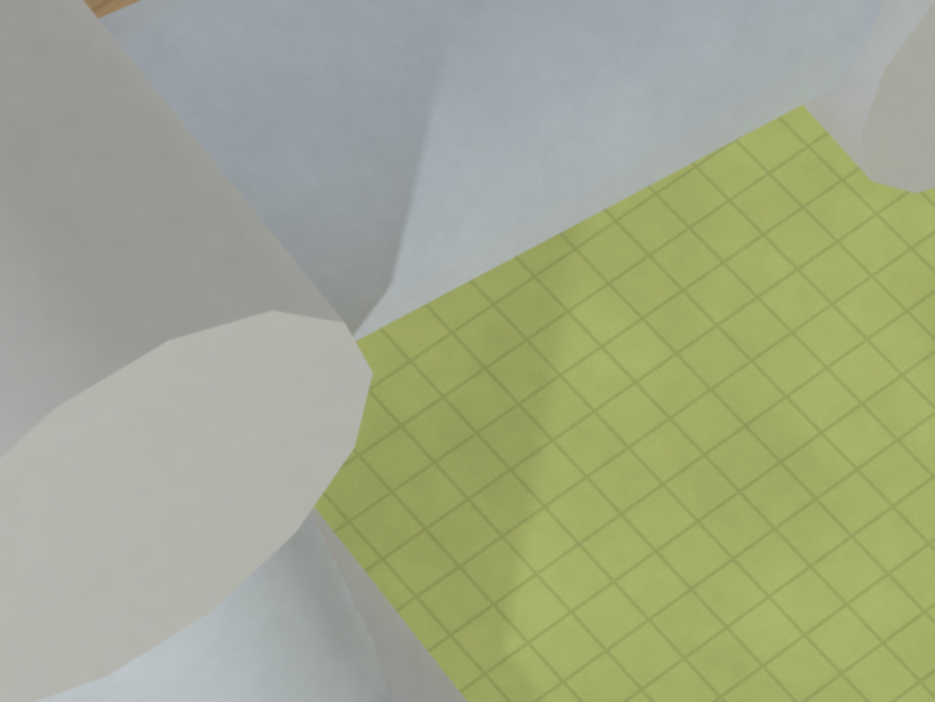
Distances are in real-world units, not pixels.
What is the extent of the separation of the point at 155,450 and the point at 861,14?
9.38 inches

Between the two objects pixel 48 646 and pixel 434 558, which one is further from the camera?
pixel 434 558

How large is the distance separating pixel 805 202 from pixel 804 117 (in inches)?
1.25

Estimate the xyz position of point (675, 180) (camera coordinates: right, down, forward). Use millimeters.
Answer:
(64, -53, 1321)

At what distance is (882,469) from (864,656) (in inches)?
2.48

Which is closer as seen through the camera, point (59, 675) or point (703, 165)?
point (59, 675)

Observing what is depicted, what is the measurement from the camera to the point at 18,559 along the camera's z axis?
747mm

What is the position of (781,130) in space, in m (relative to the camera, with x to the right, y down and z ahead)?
(0.098, -0.069, 1.330)

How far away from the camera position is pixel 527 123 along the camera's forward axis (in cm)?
83.7

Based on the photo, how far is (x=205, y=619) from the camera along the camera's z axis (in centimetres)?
84.9

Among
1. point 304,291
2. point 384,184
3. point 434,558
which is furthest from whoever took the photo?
point 434,558

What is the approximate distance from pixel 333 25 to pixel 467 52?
0.097 feet

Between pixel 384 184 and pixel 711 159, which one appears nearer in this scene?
pixel 384 184

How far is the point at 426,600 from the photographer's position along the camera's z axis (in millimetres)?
1245

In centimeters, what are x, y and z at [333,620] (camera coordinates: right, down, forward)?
(-2.9, 5.8, 92.0)

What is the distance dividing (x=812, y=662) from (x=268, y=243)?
0.504 meters

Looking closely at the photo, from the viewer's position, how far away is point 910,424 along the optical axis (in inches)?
50.19

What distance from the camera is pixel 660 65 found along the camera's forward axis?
2.839 feet

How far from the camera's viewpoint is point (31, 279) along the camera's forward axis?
0.729m

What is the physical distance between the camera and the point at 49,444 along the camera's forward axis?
72.4cm

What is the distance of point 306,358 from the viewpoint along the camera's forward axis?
0.757 m

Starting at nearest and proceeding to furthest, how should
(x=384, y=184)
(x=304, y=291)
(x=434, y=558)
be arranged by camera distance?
(x=304, y=291) → (x=384, y=184) → (x=434, y=558)

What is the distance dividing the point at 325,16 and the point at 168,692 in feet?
0.483
